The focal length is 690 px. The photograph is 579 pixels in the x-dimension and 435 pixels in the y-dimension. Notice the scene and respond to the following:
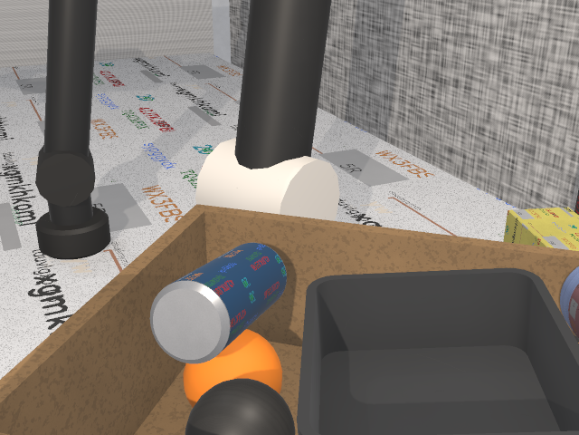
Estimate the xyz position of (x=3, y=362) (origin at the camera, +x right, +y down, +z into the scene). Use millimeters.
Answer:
(-240, 121, 585)

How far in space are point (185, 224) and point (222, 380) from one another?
0.454ft

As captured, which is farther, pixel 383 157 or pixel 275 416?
pixel 383 157

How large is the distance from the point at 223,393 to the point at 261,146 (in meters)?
0.271

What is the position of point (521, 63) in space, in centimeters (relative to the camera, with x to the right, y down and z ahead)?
(31.8, -21.0, 93.7)

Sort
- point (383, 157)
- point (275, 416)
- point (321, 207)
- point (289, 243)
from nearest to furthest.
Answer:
point (275, 416) → point (289, 243) → point (321, 207) → point (383, 157)

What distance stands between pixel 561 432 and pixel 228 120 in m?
1.036

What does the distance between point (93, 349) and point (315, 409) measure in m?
0.151

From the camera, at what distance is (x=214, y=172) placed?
64.7 cm

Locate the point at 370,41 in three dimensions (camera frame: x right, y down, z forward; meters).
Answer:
(0.150, -0.326, 1.274)

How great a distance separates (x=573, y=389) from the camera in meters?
0.346

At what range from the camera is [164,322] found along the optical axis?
1.398 feet

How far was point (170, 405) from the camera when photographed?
528 mm

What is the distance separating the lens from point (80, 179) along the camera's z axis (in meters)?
0.728

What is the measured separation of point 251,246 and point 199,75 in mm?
1165

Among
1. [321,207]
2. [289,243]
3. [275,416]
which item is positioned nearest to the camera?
[275,416]

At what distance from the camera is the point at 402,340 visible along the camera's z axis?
45.0 cm

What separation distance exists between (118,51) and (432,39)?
97.1 cm

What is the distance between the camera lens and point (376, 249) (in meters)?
0.542

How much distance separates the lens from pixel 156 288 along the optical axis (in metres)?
0.504

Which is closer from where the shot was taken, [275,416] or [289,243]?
[275,416]

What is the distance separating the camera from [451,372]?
42.5 centimetres
